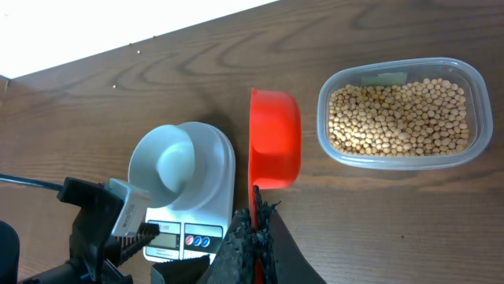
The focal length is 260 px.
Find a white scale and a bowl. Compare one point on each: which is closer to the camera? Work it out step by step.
White scale: at (193, 220), depth ≈ 38.3 cm
Bowl: at (402, 72), depth ≈ 28.5 cm
Compare the depths: 28.5 < 38.3
Answer: bowl
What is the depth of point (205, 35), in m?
0.524
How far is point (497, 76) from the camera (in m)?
0.303
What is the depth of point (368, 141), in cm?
28.4
